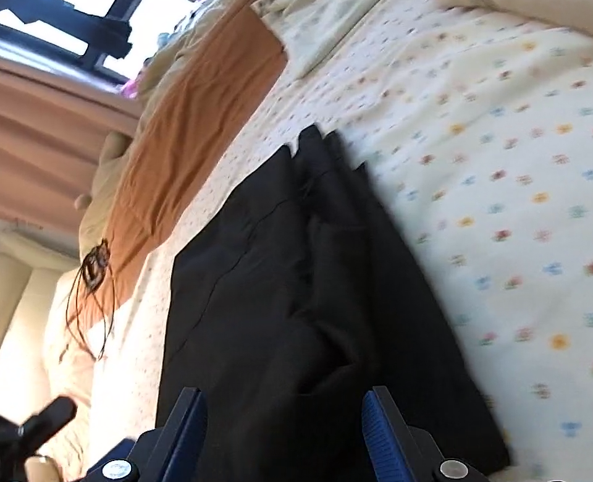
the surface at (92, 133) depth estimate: 1.560 meters
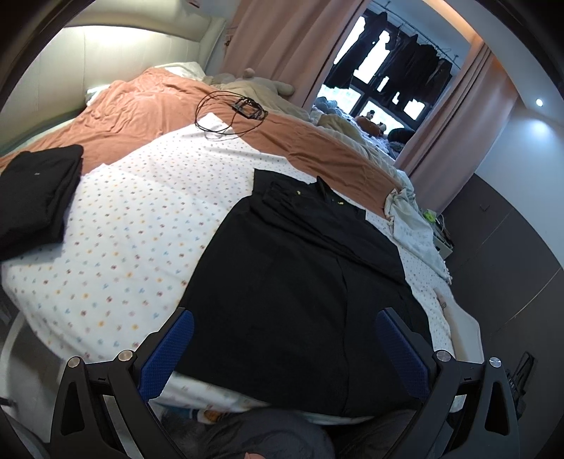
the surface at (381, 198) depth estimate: 1.039 meters
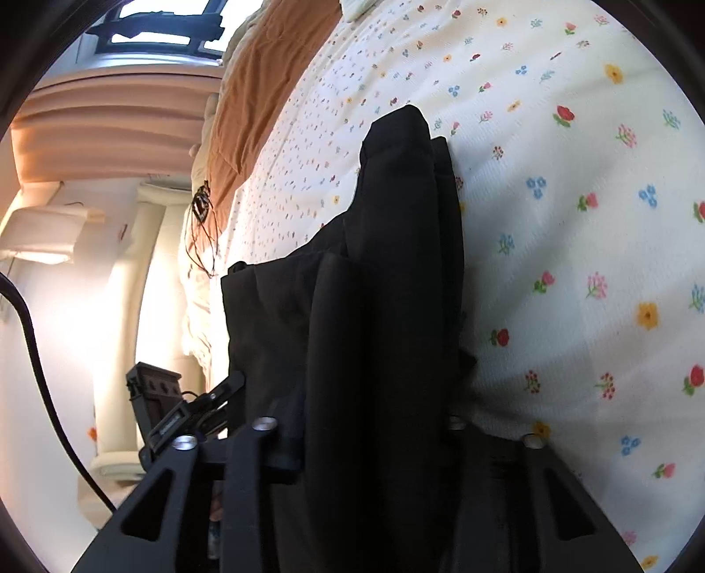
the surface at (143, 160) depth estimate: 1.189 meters
